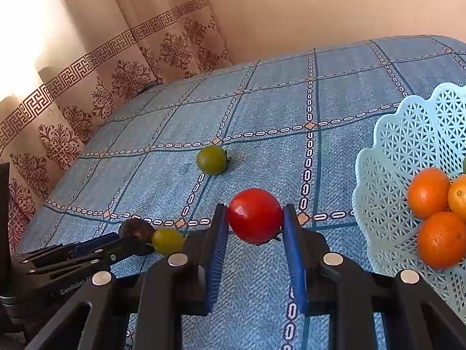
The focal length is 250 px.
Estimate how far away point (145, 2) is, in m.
0.69
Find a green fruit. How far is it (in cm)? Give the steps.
Position in the image: (211, 158)
Edge pixels: (196, 160), (227, 160)
Apparent span = 227 − 196 = 31 px
Actual span ≈ 3.5 cm
Distance = focal length × actual span ÷ apparent span = 250 × 3.5 ÷ 31 = 28.2 cm
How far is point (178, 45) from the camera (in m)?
0.80
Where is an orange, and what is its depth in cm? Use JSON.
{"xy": [442, 244], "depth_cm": 11.5}
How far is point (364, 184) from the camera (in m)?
0.16
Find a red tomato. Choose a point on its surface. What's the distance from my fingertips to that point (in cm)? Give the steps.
Where the fingertips would meet: pixel (255, 219), depth ≈ 12.9 cm
Red tomato: pixel (254, 210), depth ≈ 11.7 cm
Ahead = object depth − fingertip depth = 11.7 − 12.9 = -1.2 cm
Right of the fingertips ≈ 0.0 cm
Down from the fingertips ≈ -0.8 cm
Straight-line distance = √(ahead² + right² + down²) = √((-1.2)² + 0.0² + (-0.8)²) = 1.4 cm
